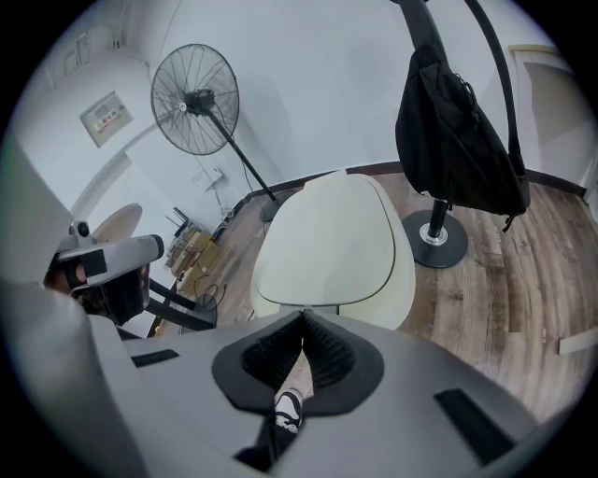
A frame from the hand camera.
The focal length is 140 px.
Q1. How far back from the lens is the point at [266, 149]? In cm, please. Tell me briefly.
A1. The point at [266, 149] sits 117 cm from the camera.

Q2. depth of the point at [235, 316]
In cm, please. Tell me briefly.
A2. The point at [235, 316] sits 75 cm from the camera.

Q3. ok so the point at [225, 151] and the point at [233, 209], which one is further away from the camera in this shot
Use a full sentence.
A3. Given the point at [225, 151] and the point at [233, 209], the farther one from the lens is the point at [233, 209].

Q4. Can you tell how far the point at [174, 231] is from the camera? In cm, please. Use a full sentence.
A4. The point at [174, 231] appears at a camera distance of 124 cm.

Q5. what depth is the point at [218, 215] at
In cm, please. Use a full sentence.
A5. By my estimate, the point at [218, 215] is 169 cm from the camera.

Q6. how far away is the point at [328, 163] from the camera in this shot
In cm, please. Use a full sentence.
A6. By my estimate, the point at [328, 163] is 105 cm from the camera.

